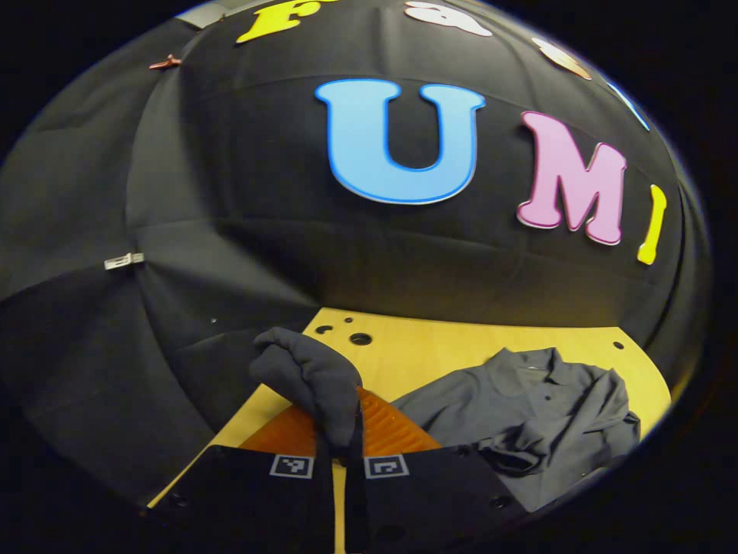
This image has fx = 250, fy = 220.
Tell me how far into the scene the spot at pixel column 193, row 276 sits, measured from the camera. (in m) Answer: Approximately 0.483 metres
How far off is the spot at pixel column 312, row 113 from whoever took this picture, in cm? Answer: Approximately 39.0 centimetres
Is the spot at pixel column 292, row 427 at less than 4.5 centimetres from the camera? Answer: No
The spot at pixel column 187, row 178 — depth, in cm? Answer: Approximately 42.8 centimetres
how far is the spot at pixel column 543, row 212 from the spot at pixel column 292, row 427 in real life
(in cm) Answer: Approximately 59.1 centimetres
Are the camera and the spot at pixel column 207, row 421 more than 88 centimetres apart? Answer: No
